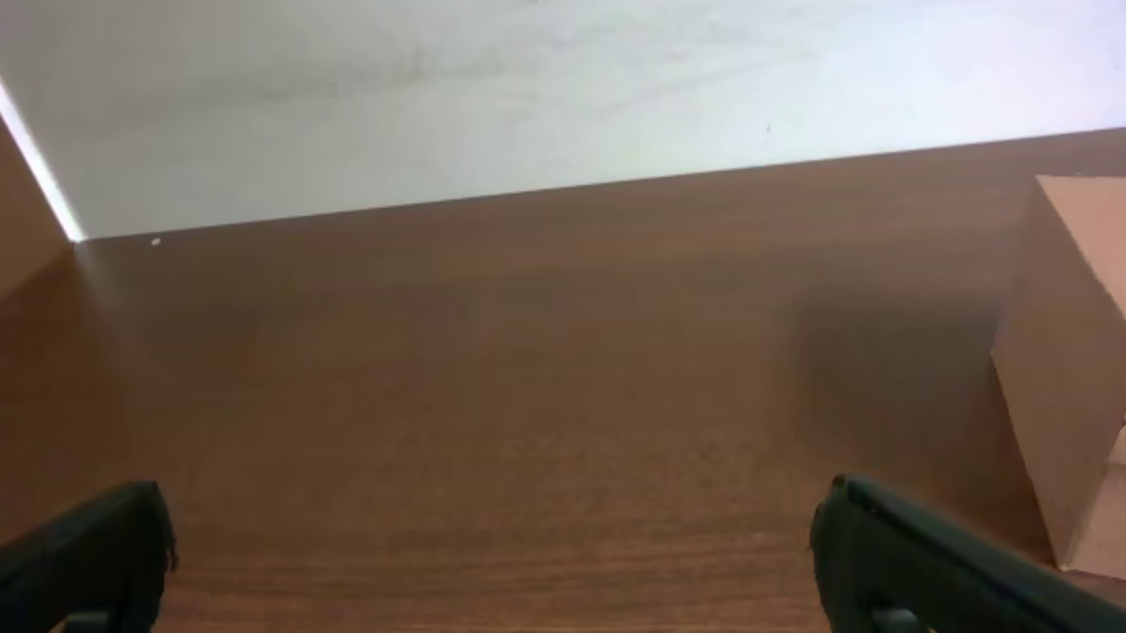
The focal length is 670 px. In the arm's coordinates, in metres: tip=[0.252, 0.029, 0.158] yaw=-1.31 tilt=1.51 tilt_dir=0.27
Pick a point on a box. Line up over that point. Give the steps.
Box: pixel (1079, 327)
Spot straight below the gripper: below the image
Offset right in the image ~ 0.203 m
Offset up in the image ~ 0.138 m
Image right, in the arm's axes = (cos(yaw), sin(yaw)) = (cos(-1.31), sin(-1.31)) = (0.258, -0.966)
Image up, in the arm's axes = (-sin(yaw), cos(yaw)) = (0.966, 0.258)
Move = offset right * image right + offset up * image up = 0.203 * (0.258, -0.966) + 0.138 * (0.966, 0.258) = (0.186, -0.160) m
Goal = tip + move = (0.252, 0.029) + (0.186, -0.160) = (0.438, -0.131) m
Distance to move = sqrt(0.186**2 + (-0.160)**2) = 0.245 m
Lined up before the move (within 0.02 m)? 0.245 >= 0.02, so no
